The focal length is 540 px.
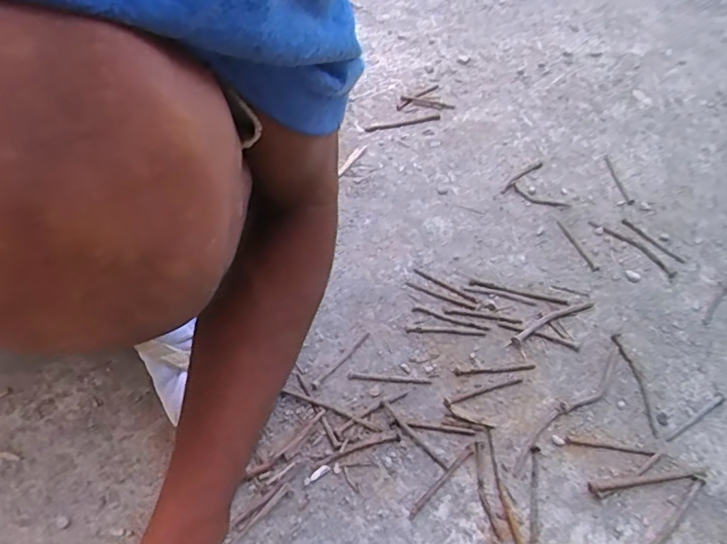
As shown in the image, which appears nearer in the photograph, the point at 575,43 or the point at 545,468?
the point at 545,468

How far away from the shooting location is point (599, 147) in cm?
68.7

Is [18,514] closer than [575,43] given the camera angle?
Yes

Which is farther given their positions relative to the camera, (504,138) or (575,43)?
(575,43)

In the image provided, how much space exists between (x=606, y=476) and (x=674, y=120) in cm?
56.7

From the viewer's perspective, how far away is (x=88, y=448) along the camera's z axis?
43.9 centimetres

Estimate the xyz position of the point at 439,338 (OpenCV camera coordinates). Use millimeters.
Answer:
(72, 63, 509)

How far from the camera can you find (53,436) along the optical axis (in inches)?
17.46

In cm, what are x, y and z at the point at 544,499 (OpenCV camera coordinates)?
(14.4, 18.0, 42.7)

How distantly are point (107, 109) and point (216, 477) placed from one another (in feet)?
0.71

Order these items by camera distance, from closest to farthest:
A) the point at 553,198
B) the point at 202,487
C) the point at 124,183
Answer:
the point at 124,183 → the point at 202,487 → the point at 553,198

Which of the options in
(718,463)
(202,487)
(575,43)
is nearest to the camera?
(202,487)

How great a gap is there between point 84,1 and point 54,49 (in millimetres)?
15

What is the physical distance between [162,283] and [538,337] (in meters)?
0.43

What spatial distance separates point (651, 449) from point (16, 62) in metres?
0.50

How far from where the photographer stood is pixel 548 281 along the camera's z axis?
21.97 inches

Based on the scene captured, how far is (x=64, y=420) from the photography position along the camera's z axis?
17.82 inches

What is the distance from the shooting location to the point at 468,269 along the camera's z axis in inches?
22.09

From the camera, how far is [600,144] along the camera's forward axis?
2.262 ft

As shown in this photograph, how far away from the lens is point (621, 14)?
36.43 inches

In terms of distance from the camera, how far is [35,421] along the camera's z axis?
451mm

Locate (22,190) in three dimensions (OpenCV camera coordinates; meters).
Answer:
(-0.077, -0.019, 0.122)

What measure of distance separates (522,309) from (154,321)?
0.43 meters
